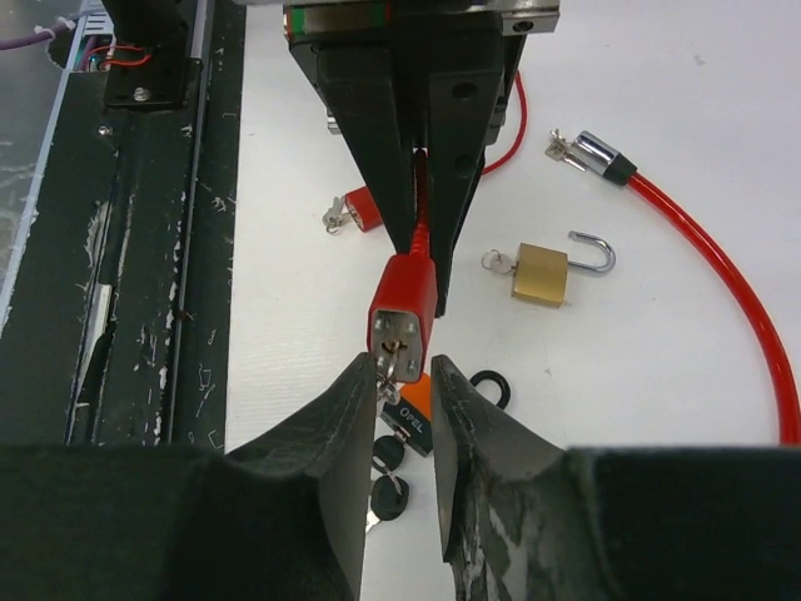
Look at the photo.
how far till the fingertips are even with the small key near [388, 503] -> 2.2 cm.
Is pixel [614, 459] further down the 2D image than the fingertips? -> Yes.
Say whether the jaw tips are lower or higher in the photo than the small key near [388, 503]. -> Higher.
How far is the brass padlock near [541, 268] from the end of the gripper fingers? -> 27.0 cm.
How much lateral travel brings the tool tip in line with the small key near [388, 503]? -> Left: 1.0 cm.
